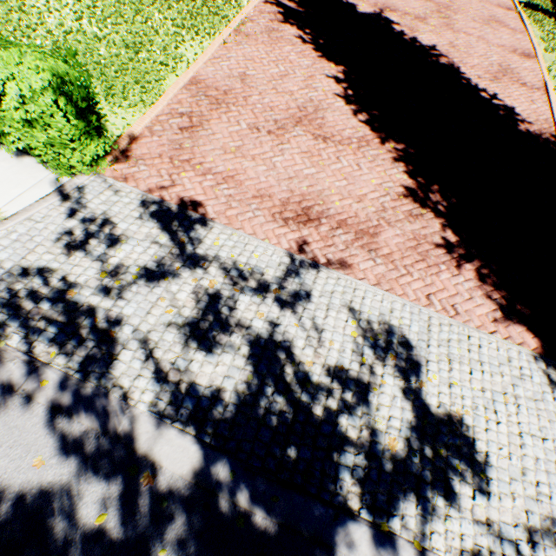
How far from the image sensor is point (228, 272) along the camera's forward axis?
4695 mm

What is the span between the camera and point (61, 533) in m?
2.80

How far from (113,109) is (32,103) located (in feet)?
8.90

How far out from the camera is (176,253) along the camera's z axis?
472cm

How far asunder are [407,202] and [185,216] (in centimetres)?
470

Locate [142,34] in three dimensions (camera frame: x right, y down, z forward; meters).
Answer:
(-3.63, -6.55, 7.48)

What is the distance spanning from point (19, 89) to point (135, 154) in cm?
199

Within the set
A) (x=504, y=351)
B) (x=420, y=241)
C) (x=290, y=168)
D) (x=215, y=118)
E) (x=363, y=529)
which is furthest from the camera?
(x=215, y=118)

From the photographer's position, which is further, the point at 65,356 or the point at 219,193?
the point at 219,193

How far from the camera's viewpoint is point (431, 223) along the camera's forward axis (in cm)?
593

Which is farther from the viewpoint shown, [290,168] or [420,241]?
[290,168]

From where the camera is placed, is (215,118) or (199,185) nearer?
(199,185)

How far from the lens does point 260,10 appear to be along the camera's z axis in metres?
8.92

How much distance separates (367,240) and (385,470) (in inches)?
149

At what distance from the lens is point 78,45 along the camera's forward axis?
6.95 meters

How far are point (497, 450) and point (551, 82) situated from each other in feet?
41.2

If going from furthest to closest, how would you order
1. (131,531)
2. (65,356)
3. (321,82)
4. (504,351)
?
(321,82) → (504,351) → (65,356) → (131,531)

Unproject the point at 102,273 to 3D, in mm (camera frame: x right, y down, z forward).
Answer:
(-2693, -74, 4277)

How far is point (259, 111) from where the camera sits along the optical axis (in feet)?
22.4

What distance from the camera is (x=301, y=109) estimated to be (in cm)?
705

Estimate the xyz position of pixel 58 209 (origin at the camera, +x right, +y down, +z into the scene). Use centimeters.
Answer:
(-375, -117, 476)

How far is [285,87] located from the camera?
7.35 meters

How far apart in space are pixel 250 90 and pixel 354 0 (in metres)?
7.36
